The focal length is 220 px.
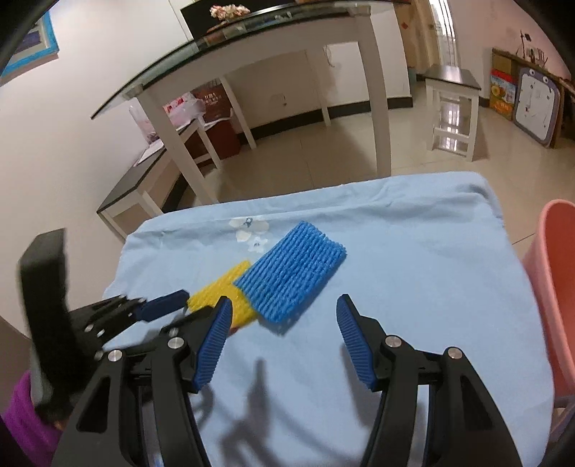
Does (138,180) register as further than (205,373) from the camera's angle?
Yes

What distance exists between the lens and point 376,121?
0.537 metres

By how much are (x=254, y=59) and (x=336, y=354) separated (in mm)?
591

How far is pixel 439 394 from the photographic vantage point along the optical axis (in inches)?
2.03

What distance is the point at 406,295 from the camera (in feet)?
0.491

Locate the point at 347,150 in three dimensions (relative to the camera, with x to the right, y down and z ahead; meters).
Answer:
(0.368, -0.557, 1.205)

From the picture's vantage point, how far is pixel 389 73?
4.091 ft

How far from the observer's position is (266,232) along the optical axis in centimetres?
23.5

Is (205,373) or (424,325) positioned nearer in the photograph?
(205,373)

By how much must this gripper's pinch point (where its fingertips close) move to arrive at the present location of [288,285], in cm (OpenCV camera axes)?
(0.0, -0.4, 4.2)

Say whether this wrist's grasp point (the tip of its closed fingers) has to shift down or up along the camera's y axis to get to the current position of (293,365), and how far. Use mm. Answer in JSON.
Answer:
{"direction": "down", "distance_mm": 53}

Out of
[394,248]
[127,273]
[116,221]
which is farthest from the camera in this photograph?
[116,221]

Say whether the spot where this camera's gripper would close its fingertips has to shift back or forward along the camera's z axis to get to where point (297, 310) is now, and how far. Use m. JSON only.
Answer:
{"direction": "forward", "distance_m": 0.044}

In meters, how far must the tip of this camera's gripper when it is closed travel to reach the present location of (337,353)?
0.057

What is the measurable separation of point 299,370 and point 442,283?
0.129 m

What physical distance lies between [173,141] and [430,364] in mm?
704

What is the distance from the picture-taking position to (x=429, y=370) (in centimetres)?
6.1

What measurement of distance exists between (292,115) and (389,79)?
898mm

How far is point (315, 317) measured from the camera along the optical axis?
166mm

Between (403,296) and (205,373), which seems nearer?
(205,373)

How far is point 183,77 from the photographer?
396mm

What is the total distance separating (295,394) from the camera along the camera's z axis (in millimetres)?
129

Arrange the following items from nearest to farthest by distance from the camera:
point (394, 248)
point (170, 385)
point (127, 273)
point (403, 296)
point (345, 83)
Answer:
point (170, 385) → point (403, 296) → point (394, 248) → point (127, 273) → point (345, 83)

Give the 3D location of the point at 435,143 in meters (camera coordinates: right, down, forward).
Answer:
(0.921, -0.618, 1.029)

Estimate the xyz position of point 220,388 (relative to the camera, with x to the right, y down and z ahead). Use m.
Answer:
(-0.053, 0.116, 0.144)

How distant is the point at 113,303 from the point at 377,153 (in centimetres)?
74.0

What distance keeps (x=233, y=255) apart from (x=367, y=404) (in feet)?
0.624
